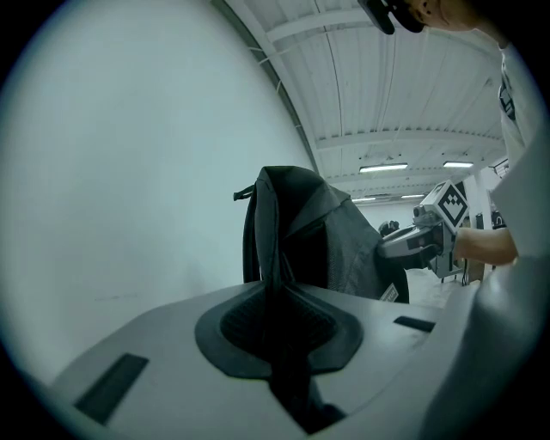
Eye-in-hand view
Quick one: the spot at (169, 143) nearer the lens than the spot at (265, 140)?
Yep
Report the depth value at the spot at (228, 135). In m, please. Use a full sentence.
The spot at (228, 135) has a depth from the camera of 0.530m.
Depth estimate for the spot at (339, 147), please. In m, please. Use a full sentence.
Looking through the camera, the spot at (339, 147) is about 2.197m away.
